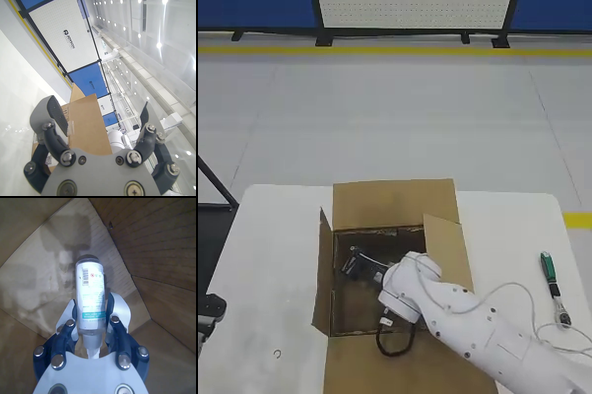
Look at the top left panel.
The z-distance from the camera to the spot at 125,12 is 906 cm.
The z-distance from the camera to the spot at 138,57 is 994 cm.
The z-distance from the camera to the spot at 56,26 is 179 cm.
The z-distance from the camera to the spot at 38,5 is 151 cm.
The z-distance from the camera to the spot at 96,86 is 318 cm.
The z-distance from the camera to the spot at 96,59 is 248 cm.
